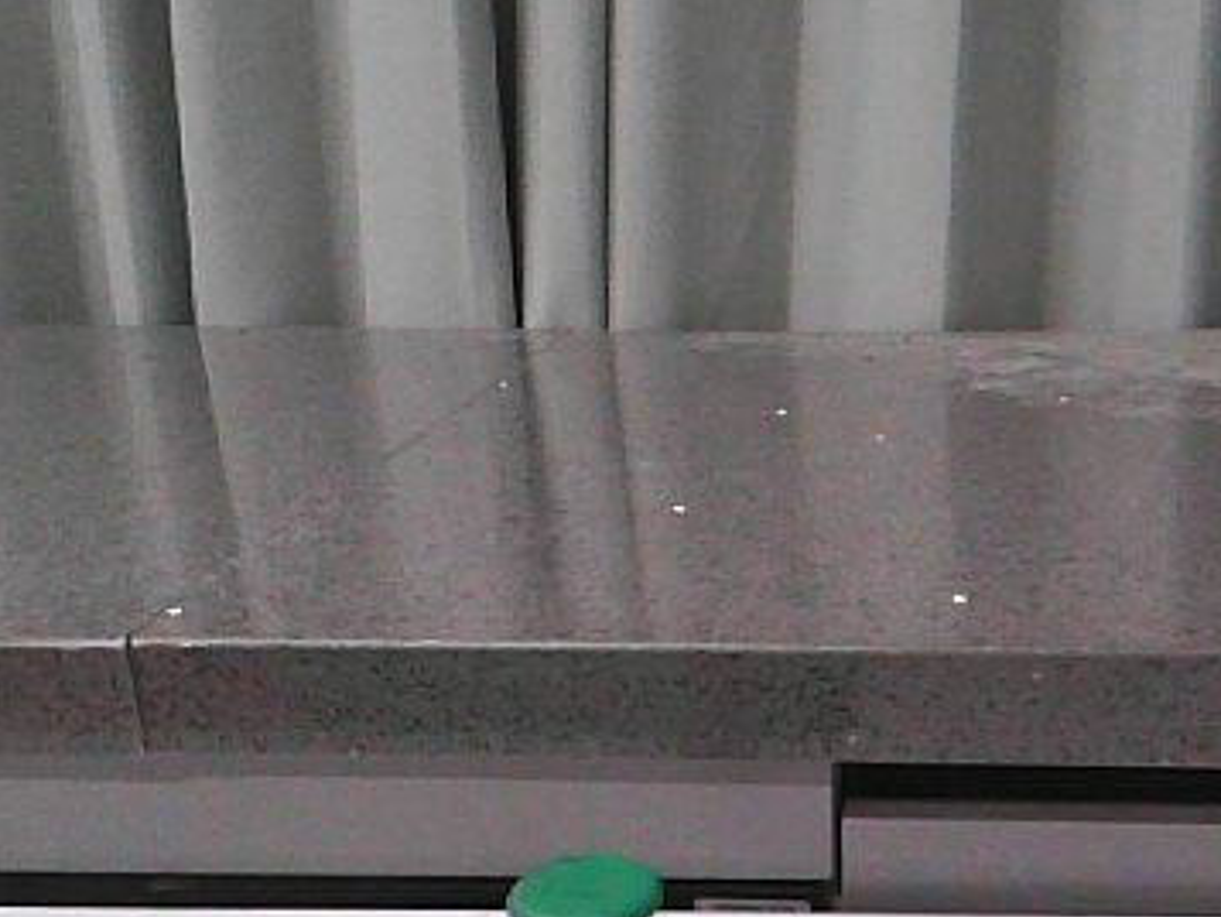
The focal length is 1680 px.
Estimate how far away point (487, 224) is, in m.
1.112
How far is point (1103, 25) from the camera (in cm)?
109.1
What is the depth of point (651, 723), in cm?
54.6
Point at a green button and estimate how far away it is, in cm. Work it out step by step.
Pixel: (583, 901)
Opposite edges: (507, 899), (658, 899)
Size in the image = 658 − 507 = 151 px
Real size ≈ 3.8 cm
Depth = focal length × real size / size in the image = 1680 × 3.8 / 151 = 42.3 cm
